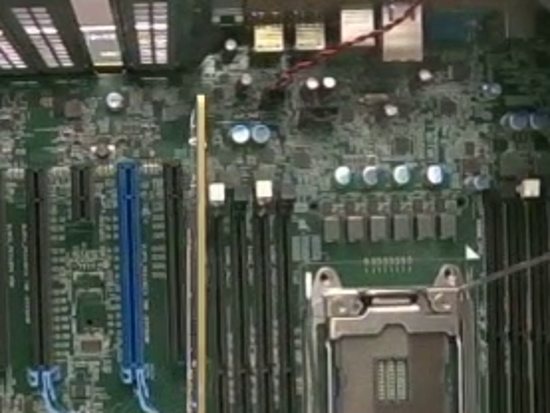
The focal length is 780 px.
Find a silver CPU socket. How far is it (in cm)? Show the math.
Position in the image: (392, 362)
Opposite edges: (306, 382), (475, 379)
Apparent size = √((475 - 306)² + (382 - 379)²) = 169 px
True size ≈ 7.7 cm
Distance = focal length · true size / apparent size = 780 · 7.7 / 169 = 35.5 cm
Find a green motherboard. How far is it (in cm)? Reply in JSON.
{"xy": [366, 173], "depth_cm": 34.5}
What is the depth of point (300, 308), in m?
0.35
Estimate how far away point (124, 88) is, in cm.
35.5
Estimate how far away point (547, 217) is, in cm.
35.1
